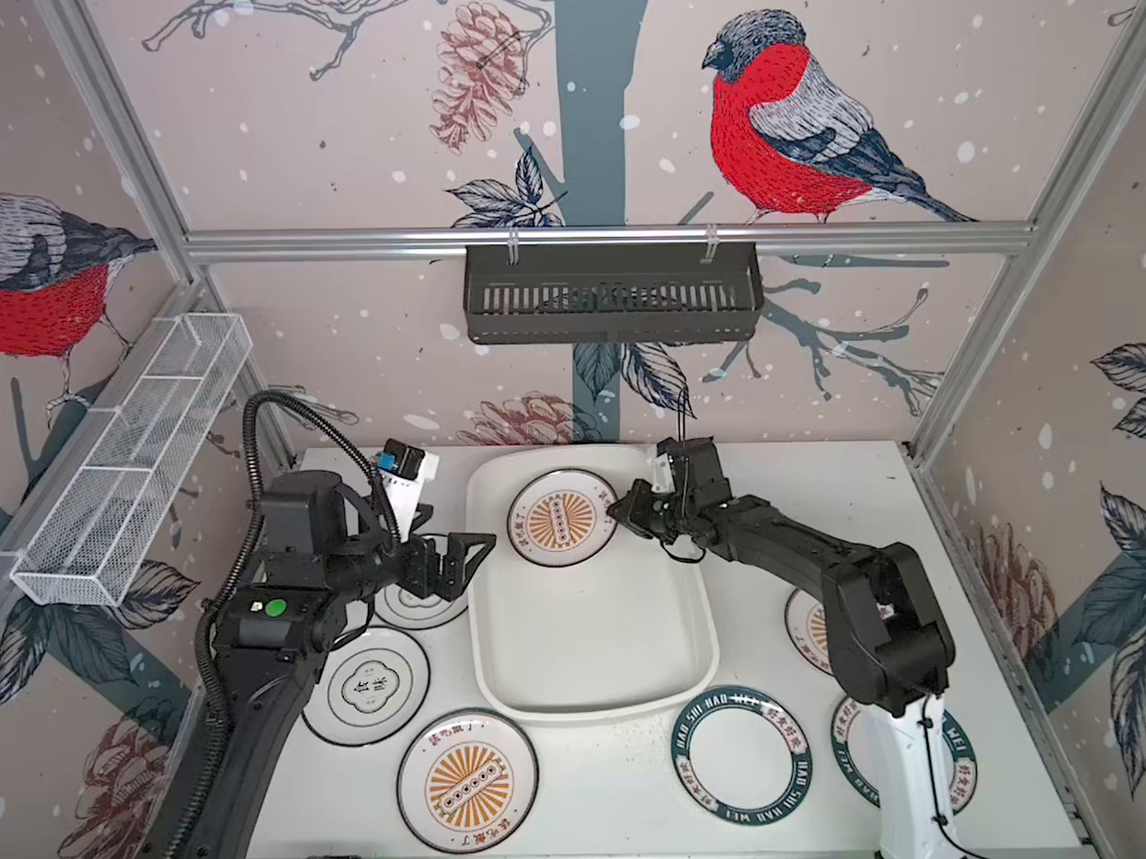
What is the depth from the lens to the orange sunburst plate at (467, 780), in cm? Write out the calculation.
True span ≈ 18.2 cm
Opposite edges: (396, 780), (538, 780)
Span in the image = 538 - 396 = 142 px
Focal length ≈ 670 px
Distance from the camera = focal length · true span / span in the image = 670 · 18.2 / 142 = 85.9 cm
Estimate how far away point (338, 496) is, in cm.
56.7
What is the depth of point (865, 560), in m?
0.62
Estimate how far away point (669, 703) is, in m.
0.83
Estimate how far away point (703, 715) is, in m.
0.90
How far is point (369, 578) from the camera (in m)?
0.62
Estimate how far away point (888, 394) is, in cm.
118.9
